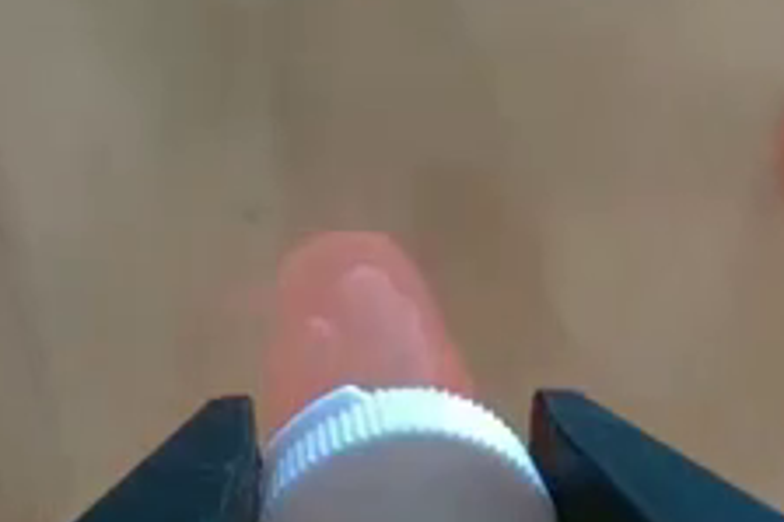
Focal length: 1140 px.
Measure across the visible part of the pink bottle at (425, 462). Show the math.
Physical size ≈ 2.1 cm
Edges: (267, 462), (530, 462)
Size in pixels = 530 − 267 = 263 px
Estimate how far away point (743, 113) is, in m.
0.181
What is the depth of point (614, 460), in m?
0.089
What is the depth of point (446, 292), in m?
0.175
